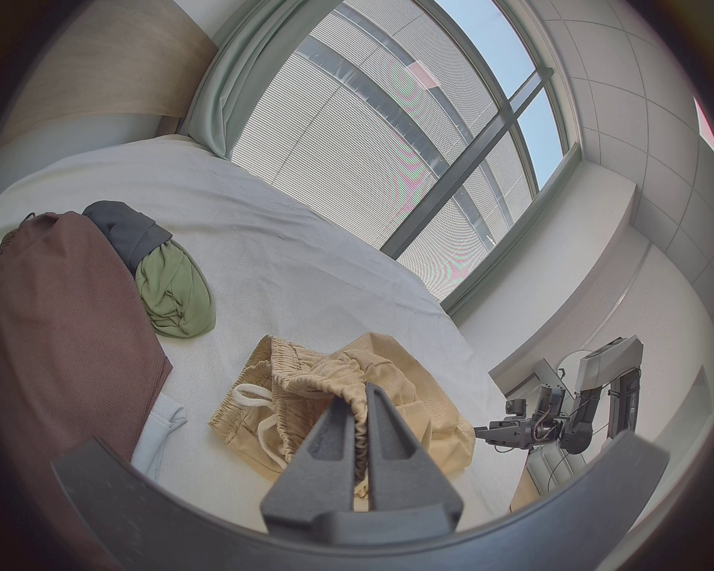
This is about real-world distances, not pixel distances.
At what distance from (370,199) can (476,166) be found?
86.3cm

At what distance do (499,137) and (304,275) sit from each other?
1772 millimetres

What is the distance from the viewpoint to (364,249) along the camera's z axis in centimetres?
112.0

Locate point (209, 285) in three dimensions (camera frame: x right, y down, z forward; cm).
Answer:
(-21.6, -0.1, 23.9)

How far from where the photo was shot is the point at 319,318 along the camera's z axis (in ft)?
1.27

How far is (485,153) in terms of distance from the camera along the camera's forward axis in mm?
1110

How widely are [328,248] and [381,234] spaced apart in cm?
85.9

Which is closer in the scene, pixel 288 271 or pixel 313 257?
pixel 288 271

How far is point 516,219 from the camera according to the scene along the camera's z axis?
5.425 ft

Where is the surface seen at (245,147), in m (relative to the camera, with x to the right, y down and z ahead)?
(-0.596, -0.746, 0.805)

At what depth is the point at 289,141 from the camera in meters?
0.87

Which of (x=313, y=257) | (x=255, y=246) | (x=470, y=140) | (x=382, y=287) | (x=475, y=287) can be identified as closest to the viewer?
(x=255, y=246)

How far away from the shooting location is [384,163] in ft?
3.71

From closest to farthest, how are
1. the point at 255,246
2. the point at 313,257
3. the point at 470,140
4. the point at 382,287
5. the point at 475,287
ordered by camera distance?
the point at 255,246 < the point at 313,257 < the point at 382,287 < the point at 470,140 < the point at 475,287

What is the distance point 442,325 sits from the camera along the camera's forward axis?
3.260 ft

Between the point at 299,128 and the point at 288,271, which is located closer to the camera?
the point at 288,271

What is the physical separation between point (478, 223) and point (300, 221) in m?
1.60

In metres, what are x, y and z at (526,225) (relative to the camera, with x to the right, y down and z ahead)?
(1.744, -0.621, 1.532)

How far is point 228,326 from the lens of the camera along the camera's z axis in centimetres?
23.6

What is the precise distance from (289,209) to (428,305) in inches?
35.69

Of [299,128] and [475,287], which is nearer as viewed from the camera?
[299,128]

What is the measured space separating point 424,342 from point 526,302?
5.437 feet

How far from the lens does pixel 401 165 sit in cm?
117.4
